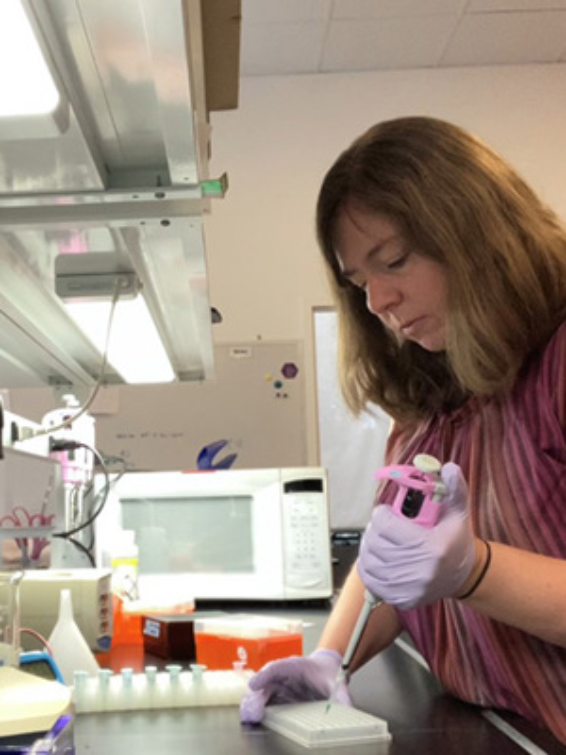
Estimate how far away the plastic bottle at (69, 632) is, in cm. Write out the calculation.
Edges: (60, 590), (93, 676)
Actual span: about 14.4 cm
Span in pixels = sqrt((93 - 60)^2 + (676 - 590)^2) = 92 px
Focal length: about 890 px
Depth = focal length * actual span / span in pixels = 890 * 14.4 / 92 = 139.3 cm
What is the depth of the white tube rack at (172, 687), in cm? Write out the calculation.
Edges: (72, 692), (248, 683)
Actual span: about 23.1 cm
Span in pixels = sqrt((248 - 72)^2 + (692 - 683)^2) = 176 px
Depth = focal length * actual span / span in pixels = 890 * 23.1 / 176 = 116.8 cm
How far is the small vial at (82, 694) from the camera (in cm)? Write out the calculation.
Edges: (84, 670), (80, 713)
Actual span: about 5.5 cm
Span in pixels = sqrt((84 - 80)^2 + (713 - 670)^2) = 43 px
Depth = focal length * actual span / span in pixels = 890 * 5.5 / 43 = 113.8 cm
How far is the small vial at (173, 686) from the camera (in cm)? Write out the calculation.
Edges: (174, 664), (174, 707)
Actual span: about 5.7 cm
Span in pixels = 707 - 664 = 43 px
Depth = focal length * actual span / span in pixels = 890 * 5.7 / 43 = 118.0 cm
